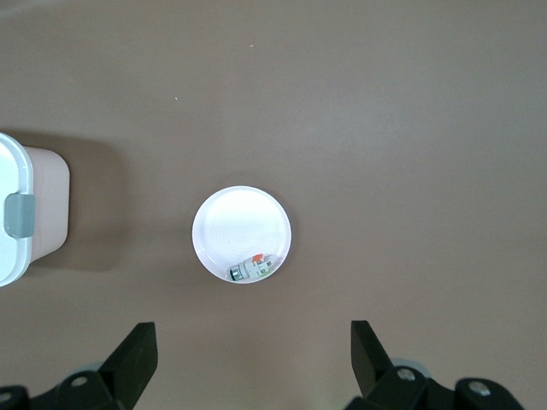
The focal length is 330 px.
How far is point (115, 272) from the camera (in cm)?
65.0
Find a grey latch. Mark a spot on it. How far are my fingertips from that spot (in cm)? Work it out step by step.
Where the fingertips would meet: pixel (253, 326), depth ~ 16.4 cm
Grey latch: pixel (20, 211), depth ~ 47.7 cm
Ahead = object depth - fingertip depth = 47.7 - 16.4 = 31.3 cm
Right of the fingertips ~ -36.1 cm
Down from the fingertips ~ -5.2 cm
Straight-line distance = sqrt(ahead**2 + right**2 + down**2) = sqrt(31.3**2 + (-36.1)**2 + (-5.2)**2) = 48.1 cm
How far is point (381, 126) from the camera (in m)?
0.605
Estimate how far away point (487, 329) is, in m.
0.642
